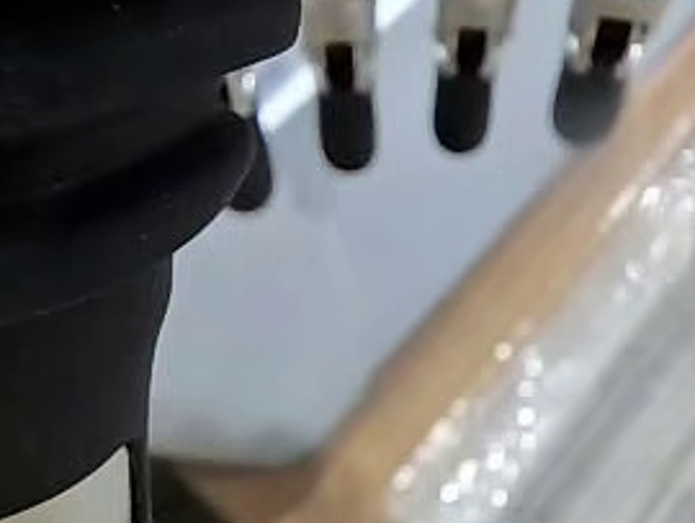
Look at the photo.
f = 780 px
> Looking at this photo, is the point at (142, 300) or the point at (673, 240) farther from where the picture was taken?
point at (673, 240)
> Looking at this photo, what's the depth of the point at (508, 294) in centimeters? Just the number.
56.3
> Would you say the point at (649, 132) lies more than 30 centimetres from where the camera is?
yes
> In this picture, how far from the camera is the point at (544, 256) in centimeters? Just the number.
57.2
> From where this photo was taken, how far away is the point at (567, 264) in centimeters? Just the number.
61.8
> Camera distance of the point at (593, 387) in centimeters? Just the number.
59.7
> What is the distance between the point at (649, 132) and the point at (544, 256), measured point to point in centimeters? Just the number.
12.3
